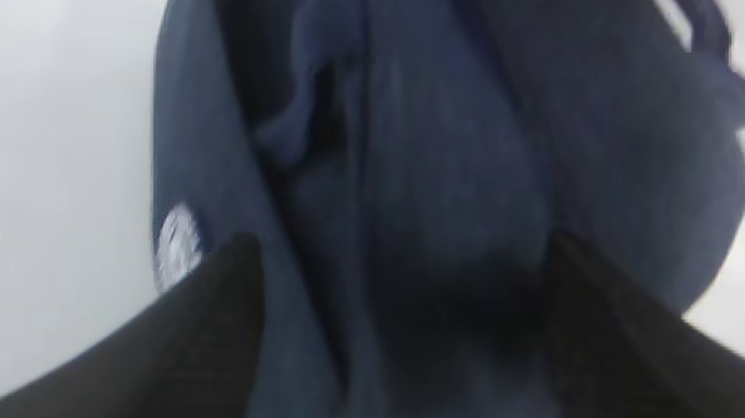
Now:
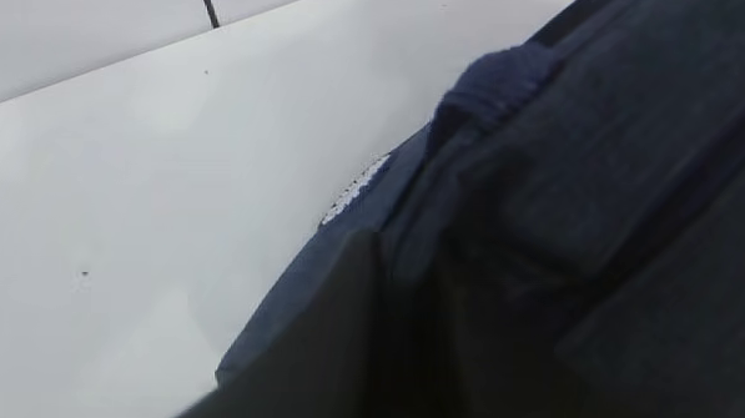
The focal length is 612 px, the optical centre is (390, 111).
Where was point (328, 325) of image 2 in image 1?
on the gripper
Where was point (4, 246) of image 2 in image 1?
out of view
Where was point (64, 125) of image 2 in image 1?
out of view
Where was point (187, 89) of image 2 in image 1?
out of view
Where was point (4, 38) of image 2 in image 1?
out of view
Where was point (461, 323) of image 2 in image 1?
on the gripper
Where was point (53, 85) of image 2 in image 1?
out of view
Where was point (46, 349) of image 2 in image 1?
out of view
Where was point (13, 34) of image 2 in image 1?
out of view
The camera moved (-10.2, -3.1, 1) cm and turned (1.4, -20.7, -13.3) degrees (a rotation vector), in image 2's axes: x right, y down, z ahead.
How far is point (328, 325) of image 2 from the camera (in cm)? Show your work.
Match in image 1: it moves with the camera, so can't triangulate
Depth ≈ 8.3 cm
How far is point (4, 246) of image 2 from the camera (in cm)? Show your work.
Match in image 1: out of view, so can't triangulate
Depth ≈ 31.6 cm
